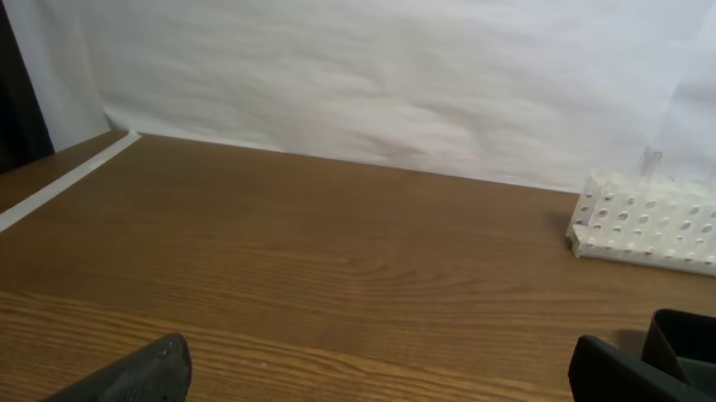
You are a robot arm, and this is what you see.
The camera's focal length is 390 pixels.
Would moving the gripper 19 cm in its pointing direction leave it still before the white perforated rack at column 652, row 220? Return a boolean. True
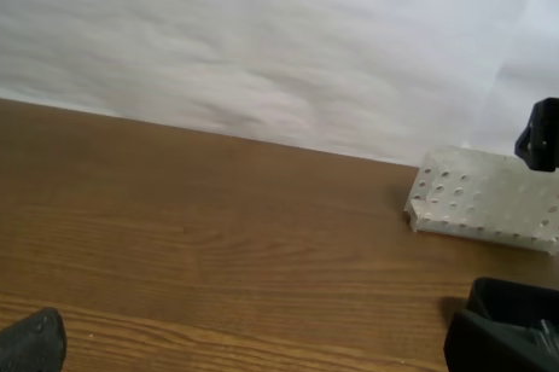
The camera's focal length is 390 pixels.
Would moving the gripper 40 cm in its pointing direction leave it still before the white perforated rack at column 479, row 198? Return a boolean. False
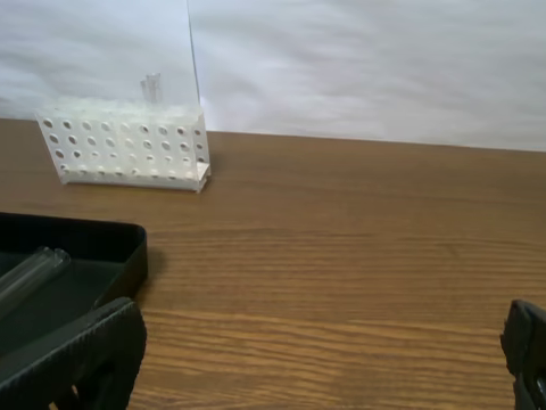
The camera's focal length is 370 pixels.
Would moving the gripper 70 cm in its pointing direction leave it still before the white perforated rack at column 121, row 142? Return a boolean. False
